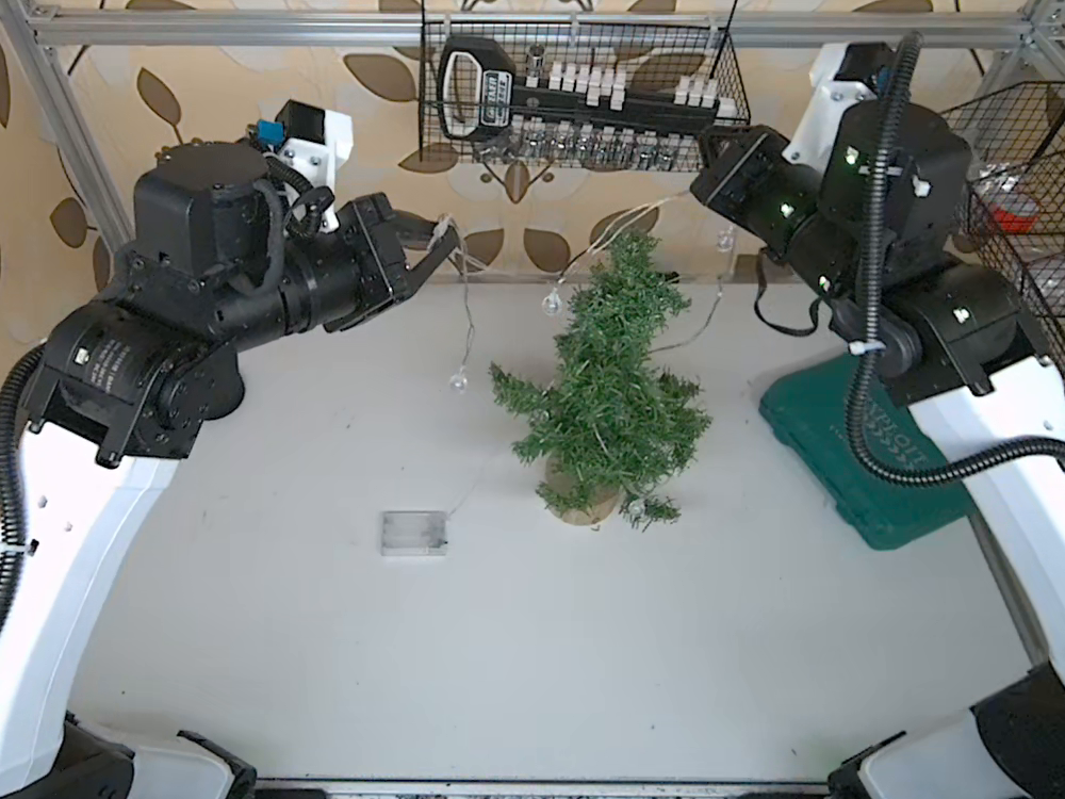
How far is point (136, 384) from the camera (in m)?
0.382
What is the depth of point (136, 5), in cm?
93.6
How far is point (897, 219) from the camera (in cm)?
44.6
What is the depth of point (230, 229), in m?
0.412
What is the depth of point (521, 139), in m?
0.907
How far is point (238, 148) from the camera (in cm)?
42.0
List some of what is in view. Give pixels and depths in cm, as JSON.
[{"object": "green plastic tool case", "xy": [802, 425], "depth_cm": 101.4}, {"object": "black socket holder rail", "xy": [481, 91], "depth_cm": 86.1}, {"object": "back black wire basket", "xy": [511, 78], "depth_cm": 84.3}]
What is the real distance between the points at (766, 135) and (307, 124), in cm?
31.0
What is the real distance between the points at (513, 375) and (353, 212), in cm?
46.2
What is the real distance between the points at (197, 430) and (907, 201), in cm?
40.7
